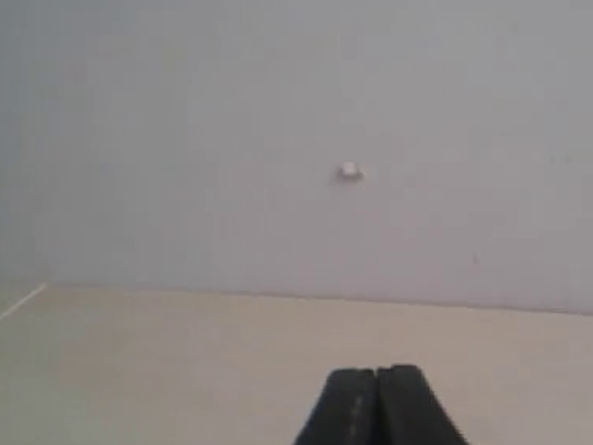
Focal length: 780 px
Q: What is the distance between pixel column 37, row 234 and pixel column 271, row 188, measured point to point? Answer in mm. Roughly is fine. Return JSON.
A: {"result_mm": 369}
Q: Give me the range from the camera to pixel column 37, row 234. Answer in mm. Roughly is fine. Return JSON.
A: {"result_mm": 919}
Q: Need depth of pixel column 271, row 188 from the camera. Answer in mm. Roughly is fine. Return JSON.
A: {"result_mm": 670}
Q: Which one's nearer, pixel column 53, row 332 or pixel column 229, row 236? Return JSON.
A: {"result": "pixel column 229, row 236"}
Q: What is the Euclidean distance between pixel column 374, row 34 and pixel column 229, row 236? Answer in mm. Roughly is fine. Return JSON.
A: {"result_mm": 274}
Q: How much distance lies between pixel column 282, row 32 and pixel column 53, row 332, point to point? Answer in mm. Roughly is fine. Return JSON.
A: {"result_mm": 444}
